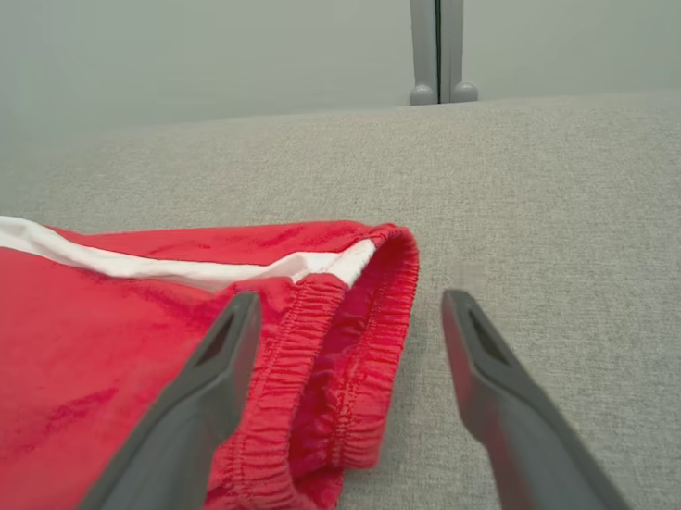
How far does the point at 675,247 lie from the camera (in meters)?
0.23

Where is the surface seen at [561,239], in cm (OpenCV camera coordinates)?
(12.0, -0.8, 24.9)

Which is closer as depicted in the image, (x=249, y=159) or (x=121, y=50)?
(x=249, y=159)

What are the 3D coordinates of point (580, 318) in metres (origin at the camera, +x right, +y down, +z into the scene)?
(0.111, 0.030, 0.210)

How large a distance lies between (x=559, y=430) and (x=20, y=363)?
233 mm

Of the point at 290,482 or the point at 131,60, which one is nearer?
the point at 290,482

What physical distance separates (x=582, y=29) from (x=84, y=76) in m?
0.85

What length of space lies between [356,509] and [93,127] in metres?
0.98

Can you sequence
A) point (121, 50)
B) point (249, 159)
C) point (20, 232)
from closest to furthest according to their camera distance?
point (20, 232), point (249, 159), point (121, 50)

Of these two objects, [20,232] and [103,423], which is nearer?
[103,423]

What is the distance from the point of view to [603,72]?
27.35 inches

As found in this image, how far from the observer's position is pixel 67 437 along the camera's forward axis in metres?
0.19

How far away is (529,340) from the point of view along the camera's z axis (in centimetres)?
20.6

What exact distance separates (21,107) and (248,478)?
3.527 feet

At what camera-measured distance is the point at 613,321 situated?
0.21 metres

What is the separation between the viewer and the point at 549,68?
0.70m

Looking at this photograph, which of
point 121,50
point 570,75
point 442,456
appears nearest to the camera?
point 442,456

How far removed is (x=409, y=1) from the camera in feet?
2.24

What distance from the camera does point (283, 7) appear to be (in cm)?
71.6

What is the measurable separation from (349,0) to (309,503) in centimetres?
72.3

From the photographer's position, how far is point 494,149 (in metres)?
0.33

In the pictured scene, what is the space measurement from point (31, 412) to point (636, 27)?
2.681 feet

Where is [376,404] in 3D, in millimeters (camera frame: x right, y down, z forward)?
(12, 52, 155)
